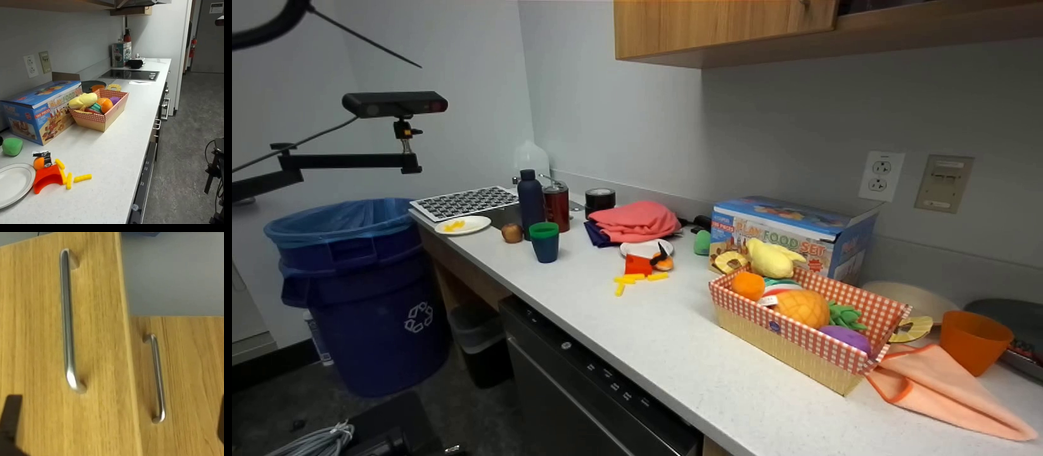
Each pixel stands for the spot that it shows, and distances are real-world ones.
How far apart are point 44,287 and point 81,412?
112 mm

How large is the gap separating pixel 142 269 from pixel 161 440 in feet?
1.883

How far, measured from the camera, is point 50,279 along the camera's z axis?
1.003 ft

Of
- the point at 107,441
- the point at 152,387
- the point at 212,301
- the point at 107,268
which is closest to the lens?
the point at 107,441

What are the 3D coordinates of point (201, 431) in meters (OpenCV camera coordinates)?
(0.104, 0.106, 0.457)

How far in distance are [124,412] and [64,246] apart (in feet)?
0.498

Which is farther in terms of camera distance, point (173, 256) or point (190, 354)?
point (173, 256)

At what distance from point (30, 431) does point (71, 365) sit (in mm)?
61

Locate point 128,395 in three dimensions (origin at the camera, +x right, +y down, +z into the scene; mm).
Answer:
(11, 36, 258)

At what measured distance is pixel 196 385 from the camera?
47.6 centimetres

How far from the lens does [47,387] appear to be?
0.899ft

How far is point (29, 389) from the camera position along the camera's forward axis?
0.277 metres

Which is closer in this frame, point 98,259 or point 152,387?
point 98,259

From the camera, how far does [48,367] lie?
27.9 centimetres

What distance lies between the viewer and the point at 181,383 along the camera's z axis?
47.2 cm

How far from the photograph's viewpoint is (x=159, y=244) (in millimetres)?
962

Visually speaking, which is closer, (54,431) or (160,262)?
(54,431)

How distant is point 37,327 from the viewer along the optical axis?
11.57 inches

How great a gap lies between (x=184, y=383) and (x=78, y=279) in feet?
0.764

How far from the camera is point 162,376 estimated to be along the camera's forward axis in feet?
1.537

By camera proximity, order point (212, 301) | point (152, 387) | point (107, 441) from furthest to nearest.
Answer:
point (212, 301) → point (152, 387) → point (107, 441)

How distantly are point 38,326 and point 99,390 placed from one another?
0.249 ft

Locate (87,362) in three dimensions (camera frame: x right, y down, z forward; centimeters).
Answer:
(-1.9, 1.4, 27.3)
